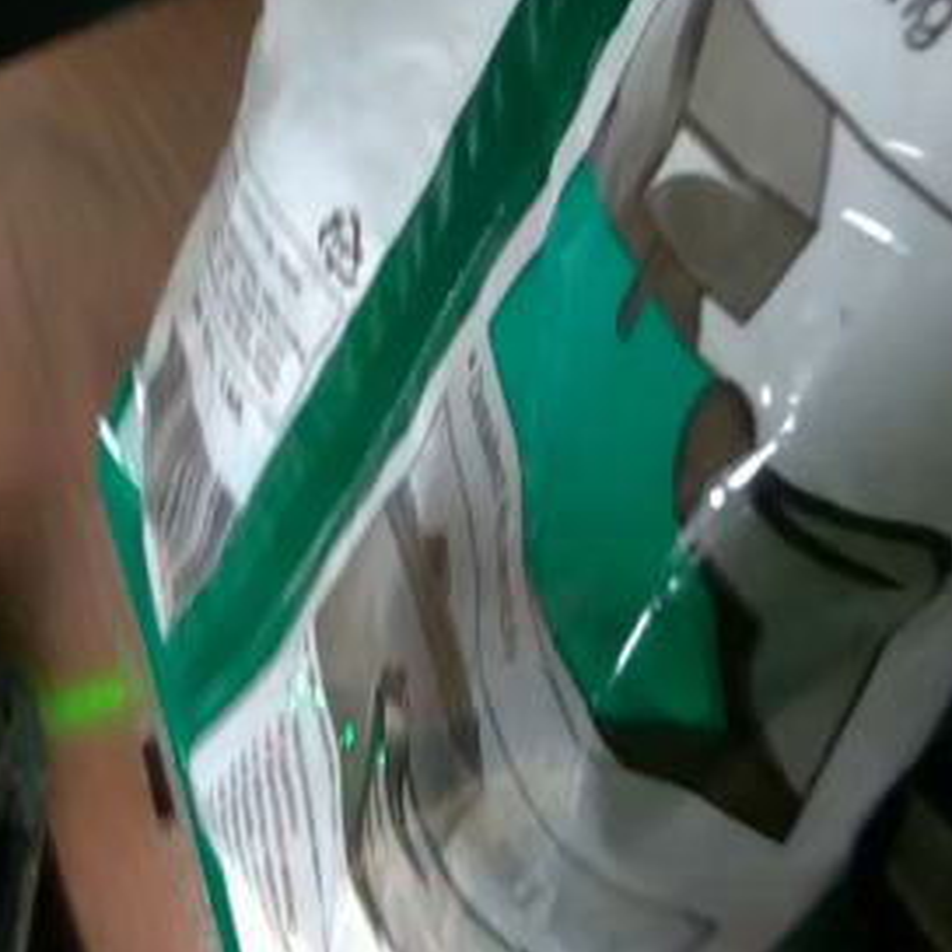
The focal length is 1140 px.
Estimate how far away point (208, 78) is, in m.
0.189
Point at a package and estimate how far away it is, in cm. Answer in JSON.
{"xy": [925, 243], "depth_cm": 5.8}
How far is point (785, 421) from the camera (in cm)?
6.4
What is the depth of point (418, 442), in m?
0.111
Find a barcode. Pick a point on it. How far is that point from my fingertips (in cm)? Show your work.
Where the fingertips would meet: pixel (379, 741), depth ~ 9.5 cm
Barcode: pixel (187, 498), depth ~ 16.9 cm
Forward = object depth - fingertip depth = 16.9 - 9.5 = 7.4 cm
Right of the fingertips ~ -2.9 cm
Down from the fingertips ~ -0.9 cm
Distance = sqrt(forward**2 + right**2 + down**2) = sqrt(7.4**2 + (-2.9)**2 + (-0.9)**2) = 8.0 cm
